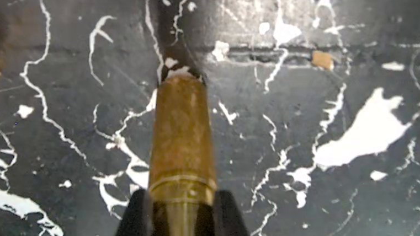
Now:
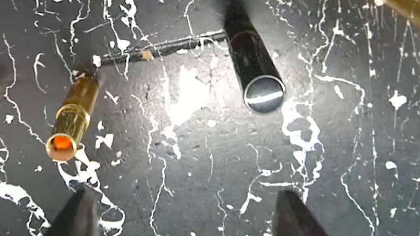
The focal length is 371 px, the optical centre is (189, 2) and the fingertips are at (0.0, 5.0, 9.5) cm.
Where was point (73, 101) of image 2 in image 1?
[188, 166]
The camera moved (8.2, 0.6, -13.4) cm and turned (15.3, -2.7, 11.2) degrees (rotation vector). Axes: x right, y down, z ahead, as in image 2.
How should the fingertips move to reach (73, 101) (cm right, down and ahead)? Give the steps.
Match in image 1: (188, 166)
Lens distortion: small
Without the rotation = (188, 166) rotated by (-15.3, 2.7, -11.2) degrees = (255, 299)
Disparity in y = 299 − 101 = 198 px
Pixels from centre = 299 − 2 = 297 px
Depth = (focal length × move down − pixels from centre × move ahead) ÷ disparity = (371 × 0.6 − 297 × (-13.4)) ÷ 198 = (222.6 − (-3979.8)) ÷ 198 = 4202.4 ÷ 198 = 21.2 cm
Right of the camera ≈ -6.6 cm
Down from the camera ≈ 5.3 cm
Offset = (right, down, depth) − fingertips = (-6.6, 5.3, 21.2) − (0.0, 5.0, 9.5) = (-6.6, 0.3, 11.7) cm
Would closing now pinch that exact spot? no
